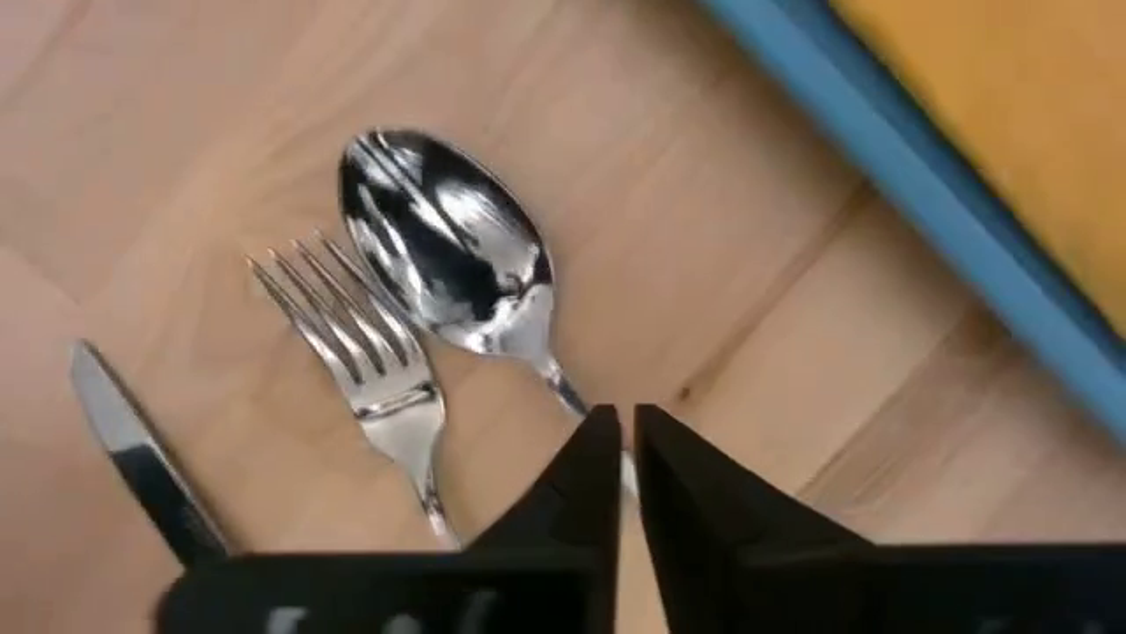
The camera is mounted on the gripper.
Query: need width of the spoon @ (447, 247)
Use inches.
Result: 1.6 inches
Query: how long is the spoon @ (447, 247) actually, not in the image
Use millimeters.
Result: 76 millimeters
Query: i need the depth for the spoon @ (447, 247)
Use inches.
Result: 5.9 inches
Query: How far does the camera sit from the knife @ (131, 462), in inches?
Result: 6.5 inches
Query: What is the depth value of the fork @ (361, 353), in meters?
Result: 0.164 meters
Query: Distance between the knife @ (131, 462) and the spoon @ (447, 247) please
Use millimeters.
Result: 115 millimeters
